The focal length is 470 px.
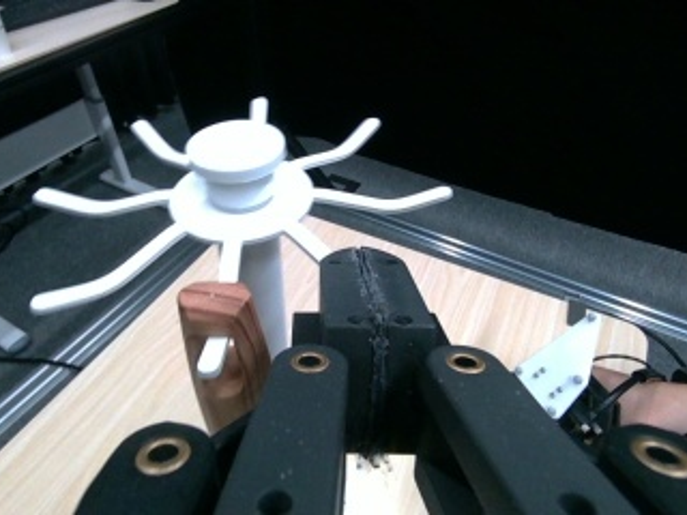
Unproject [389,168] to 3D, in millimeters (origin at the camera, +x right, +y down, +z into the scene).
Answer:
(186, -366, 1931)

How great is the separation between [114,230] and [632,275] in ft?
5.999

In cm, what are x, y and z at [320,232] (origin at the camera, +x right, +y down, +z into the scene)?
(-3.7, -3.9, 74.3)

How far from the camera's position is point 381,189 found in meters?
1.834

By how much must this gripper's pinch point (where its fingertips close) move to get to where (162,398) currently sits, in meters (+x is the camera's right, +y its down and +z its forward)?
(-0.215, 0.156, 0.417)

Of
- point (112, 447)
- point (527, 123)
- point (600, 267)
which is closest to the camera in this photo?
point (112, 447)

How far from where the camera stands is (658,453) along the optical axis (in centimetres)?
5.8

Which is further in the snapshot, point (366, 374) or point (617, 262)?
point (617, 262)

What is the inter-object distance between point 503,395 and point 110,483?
1.99 inches

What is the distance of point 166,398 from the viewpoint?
1.742 ft

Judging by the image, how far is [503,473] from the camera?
5.2cm

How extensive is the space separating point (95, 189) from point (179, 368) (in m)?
1.670

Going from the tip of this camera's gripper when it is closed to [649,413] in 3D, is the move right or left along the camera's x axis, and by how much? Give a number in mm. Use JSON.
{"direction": "right", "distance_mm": 262}

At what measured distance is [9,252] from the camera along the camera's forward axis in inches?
65.06

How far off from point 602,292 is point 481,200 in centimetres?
53.1

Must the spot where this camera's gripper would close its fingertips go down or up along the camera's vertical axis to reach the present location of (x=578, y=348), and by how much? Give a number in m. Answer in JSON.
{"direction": "down", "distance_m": 0.068}

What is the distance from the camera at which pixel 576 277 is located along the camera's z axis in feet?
5.032

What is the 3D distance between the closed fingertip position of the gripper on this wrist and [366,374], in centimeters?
3.4

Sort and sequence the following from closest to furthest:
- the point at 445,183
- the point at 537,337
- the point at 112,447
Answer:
the point at 112,447, the point at 537,337, the point at 445,183

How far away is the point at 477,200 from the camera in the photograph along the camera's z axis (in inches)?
70.90

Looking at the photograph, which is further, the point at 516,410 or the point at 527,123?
the point at 527,123

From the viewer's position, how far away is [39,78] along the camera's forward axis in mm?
1049

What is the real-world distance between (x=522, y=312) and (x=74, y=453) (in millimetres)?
566

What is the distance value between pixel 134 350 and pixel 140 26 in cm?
104.4

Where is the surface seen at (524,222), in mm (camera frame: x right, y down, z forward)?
(650, -128, 1714)

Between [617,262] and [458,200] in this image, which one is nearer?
[617,262]

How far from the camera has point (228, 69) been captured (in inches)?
63.48
